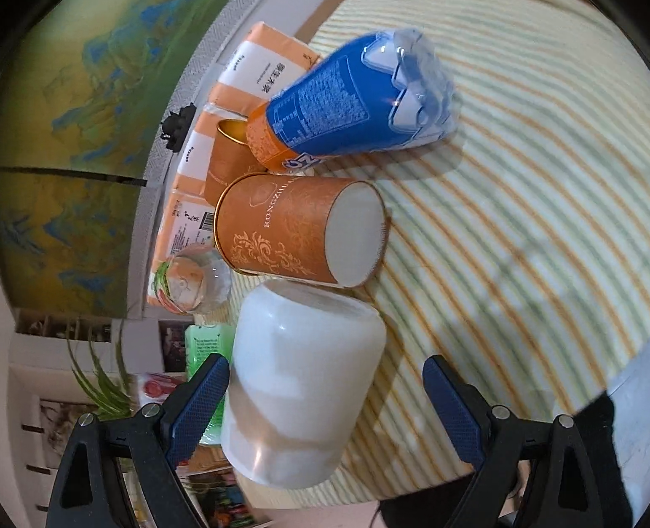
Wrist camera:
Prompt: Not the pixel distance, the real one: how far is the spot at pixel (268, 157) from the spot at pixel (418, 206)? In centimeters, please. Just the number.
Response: 10.3

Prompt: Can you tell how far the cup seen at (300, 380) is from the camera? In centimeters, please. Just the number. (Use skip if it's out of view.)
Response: 9.6

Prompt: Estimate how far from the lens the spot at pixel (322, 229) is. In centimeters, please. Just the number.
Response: 10.6

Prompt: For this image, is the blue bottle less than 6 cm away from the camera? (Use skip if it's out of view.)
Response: No

